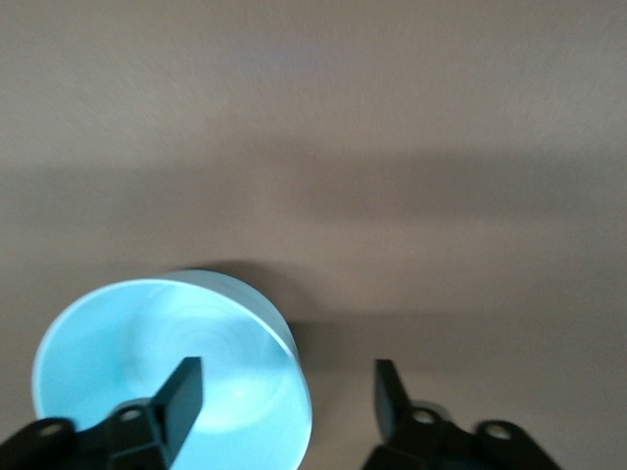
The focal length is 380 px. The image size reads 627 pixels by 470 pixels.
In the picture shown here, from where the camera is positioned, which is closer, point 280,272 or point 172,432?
point 172,432

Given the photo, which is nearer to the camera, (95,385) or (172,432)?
(172,432)

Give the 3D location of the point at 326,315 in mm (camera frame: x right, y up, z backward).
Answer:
(5, -40, -192)

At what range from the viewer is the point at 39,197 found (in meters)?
0.185

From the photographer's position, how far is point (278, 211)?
18.1 cm

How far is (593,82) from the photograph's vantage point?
0.161m

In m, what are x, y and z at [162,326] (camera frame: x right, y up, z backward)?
(-0.079, -0.046, -0.195)

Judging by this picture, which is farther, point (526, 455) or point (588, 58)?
point (588, 58)

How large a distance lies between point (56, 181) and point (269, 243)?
108 millimetres

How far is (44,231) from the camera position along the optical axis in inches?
7.42

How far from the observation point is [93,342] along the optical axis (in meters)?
0.175

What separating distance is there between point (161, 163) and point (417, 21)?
0.427 feet

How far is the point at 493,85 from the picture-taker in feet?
0.536

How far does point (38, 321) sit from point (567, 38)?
0.288 m

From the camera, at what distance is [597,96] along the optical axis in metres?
0.162

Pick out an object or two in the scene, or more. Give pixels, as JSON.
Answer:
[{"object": "blue bowl", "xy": [167, 363]}]

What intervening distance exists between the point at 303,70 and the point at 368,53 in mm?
29

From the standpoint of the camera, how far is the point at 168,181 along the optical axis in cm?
17.9
